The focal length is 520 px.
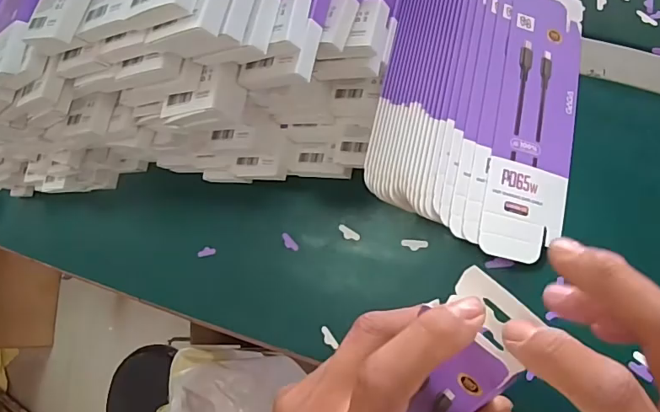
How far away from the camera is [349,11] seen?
35.8 centimetres

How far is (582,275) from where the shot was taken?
18.5cm

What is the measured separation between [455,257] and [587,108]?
16.8cm

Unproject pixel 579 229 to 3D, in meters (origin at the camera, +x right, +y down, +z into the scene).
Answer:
(0.188, 0.011, 0.362)

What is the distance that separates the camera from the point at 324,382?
0.765ft

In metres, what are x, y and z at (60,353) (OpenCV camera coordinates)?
(-1.017, 0.467, 1.679)

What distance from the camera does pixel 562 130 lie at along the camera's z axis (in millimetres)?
380

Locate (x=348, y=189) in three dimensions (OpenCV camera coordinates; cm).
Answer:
(1.6, -1.4, 45.6)

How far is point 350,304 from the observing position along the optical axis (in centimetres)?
42.3

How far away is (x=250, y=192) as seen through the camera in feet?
1.65

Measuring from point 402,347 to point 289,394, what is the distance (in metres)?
0.09

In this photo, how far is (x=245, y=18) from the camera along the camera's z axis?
0.31 m

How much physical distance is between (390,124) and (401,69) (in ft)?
0.16

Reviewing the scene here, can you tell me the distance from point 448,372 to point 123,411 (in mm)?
885

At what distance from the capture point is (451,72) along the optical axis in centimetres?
38.7

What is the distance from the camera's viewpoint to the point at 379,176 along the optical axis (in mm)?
375
